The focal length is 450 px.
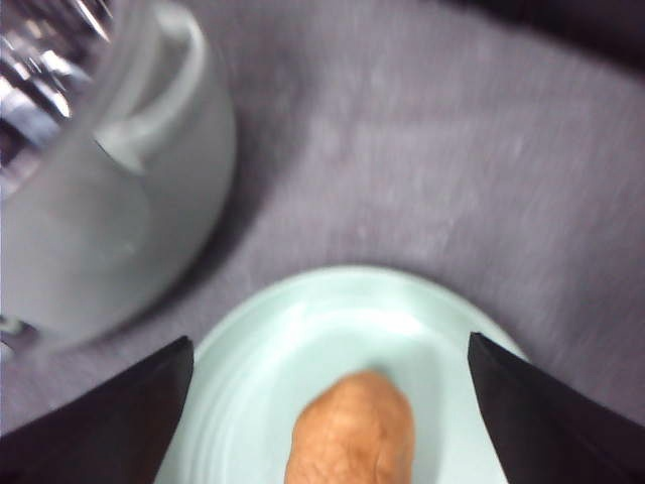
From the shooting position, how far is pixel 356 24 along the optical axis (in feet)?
1.180

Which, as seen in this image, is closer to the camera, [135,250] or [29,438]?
[29,438]

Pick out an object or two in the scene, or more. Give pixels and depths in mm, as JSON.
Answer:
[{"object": "pale plate", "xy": [303, 323], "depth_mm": 261}]

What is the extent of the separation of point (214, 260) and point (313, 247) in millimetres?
69

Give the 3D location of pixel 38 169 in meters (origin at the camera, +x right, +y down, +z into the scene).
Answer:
(-0.117, -0.028, 0.183)

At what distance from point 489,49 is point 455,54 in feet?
0.076

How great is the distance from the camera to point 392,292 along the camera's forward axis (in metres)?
0.247

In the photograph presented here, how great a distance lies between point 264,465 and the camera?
242mm

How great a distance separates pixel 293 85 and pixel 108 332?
0.711 ft

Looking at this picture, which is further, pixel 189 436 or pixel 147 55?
pixel 189 436

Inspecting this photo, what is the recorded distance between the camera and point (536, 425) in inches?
3.60

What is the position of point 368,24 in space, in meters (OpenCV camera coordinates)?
(0.029, -0.168, 0.357)

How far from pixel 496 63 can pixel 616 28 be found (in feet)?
0.233

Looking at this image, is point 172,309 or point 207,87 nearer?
point 207,87

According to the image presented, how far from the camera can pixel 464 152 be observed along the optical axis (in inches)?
11.53

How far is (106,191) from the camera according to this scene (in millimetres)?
207

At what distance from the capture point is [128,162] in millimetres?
207

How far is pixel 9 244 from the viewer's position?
0.191 m
